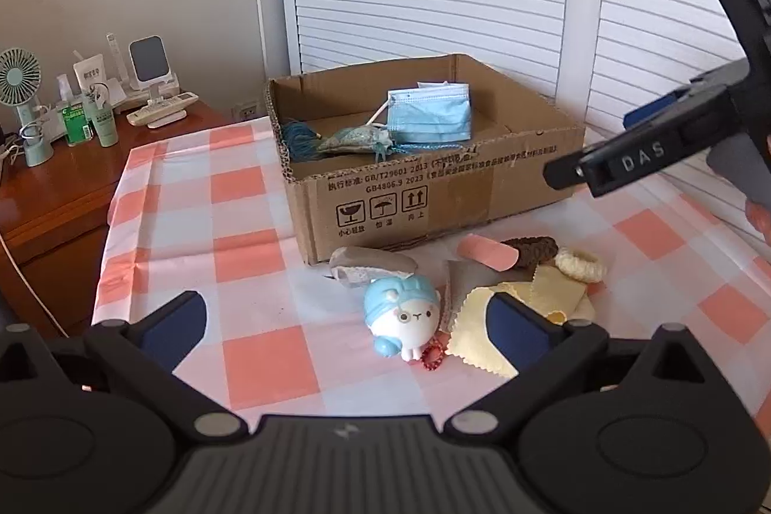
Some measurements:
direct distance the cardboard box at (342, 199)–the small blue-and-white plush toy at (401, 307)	0.091 m
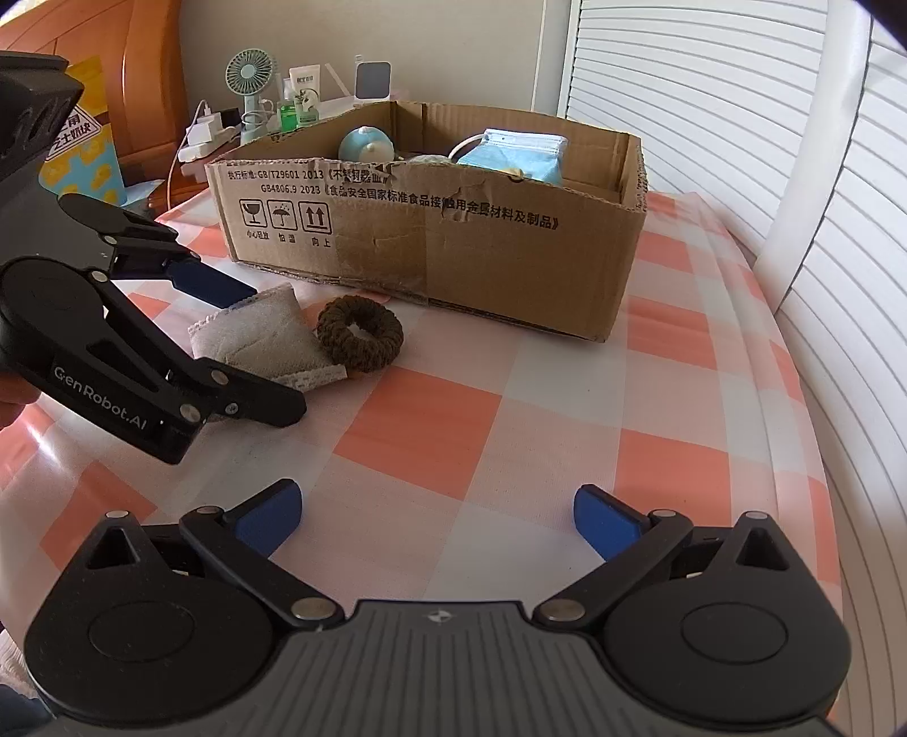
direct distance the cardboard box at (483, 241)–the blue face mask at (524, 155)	0.141 m
